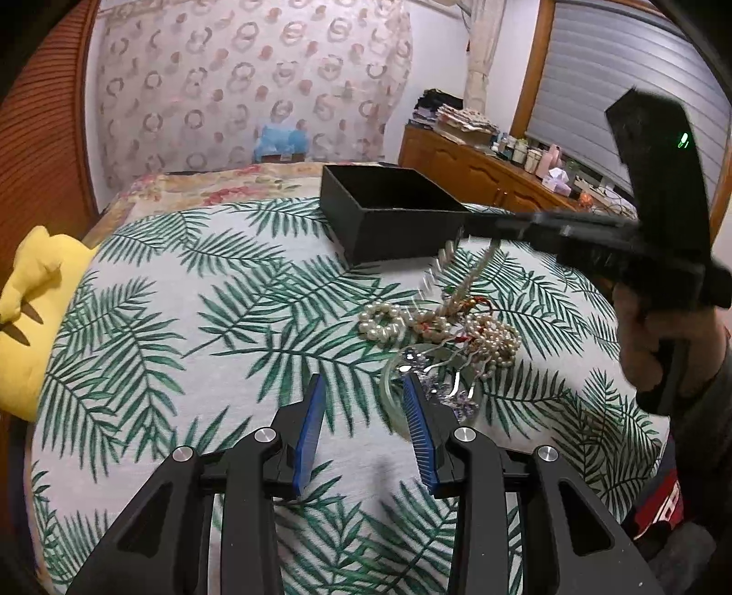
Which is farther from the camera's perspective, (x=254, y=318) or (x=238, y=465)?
(x=254, y=318)

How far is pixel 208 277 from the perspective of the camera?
21.8 centimetres

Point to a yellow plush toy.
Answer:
(27, 297)

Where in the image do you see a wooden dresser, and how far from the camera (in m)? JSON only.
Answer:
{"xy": [480, 169], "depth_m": 1.416}

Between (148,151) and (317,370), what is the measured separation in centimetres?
219.1

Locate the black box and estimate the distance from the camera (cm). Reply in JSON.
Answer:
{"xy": [389, 229], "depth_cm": 24.5}

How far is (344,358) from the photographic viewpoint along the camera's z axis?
7.40 inches

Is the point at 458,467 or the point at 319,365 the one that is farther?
the point at 319,365

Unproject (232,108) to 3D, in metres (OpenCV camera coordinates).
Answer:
(-0.909, -1.382, 1.381)

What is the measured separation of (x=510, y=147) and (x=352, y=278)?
1.909 m

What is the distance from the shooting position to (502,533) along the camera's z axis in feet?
0.132

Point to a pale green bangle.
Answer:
(389,393)

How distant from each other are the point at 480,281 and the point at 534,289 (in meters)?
0.083

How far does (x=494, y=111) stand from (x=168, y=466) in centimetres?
239.7

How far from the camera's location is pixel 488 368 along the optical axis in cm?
20.1

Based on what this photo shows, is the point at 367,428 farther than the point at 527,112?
No

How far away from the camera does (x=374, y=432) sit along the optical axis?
0.507 ft

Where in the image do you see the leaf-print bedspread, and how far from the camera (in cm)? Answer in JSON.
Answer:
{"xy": [183, 320], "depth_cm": 18.2}

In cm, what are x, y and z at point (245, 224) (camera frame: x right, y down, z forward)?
(-13.5, -9.9, 28.6)

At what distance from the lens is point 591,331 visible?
0.265 metres

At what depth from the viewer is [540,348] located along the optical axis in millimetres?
229

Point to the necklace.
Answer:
(476, 270)

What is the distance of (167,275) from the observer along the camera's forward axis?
0.690 ft
